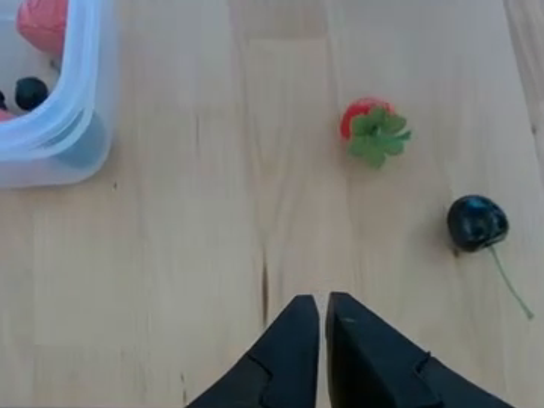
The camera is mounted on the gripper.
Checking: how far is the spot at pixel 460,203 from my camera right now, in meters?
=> Approximately 0.215 meters
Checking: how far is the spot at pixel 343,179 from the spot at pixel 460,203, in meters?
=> Approximately 0.053 meters
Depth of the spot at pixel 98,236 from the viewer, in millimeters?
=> Approximately 215 millimeters
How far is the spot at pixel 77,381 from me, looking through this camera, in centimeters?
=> Approximately 19.8 centimeters
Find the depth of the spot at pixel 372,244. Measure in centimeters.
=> Approximately 22.0 centimeters
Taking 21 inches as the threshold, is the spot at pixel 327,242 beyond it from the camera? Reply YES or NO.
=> NO
